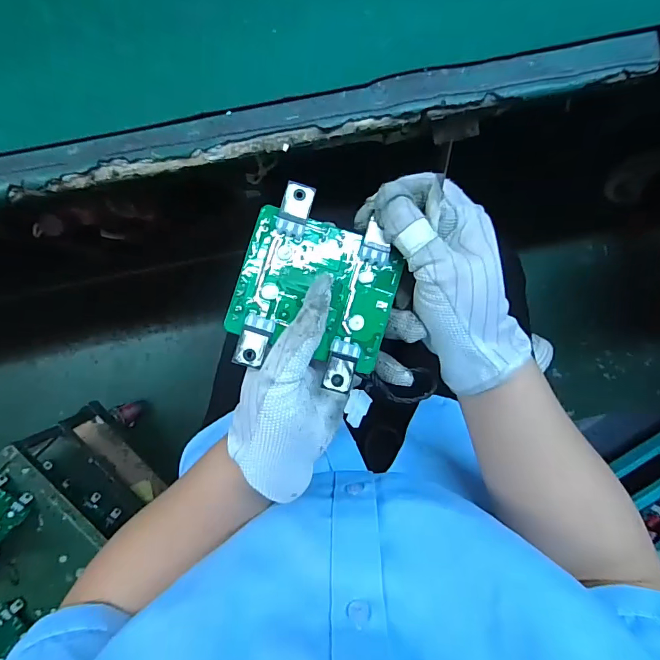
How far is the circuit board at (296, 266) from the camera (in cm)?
23.1
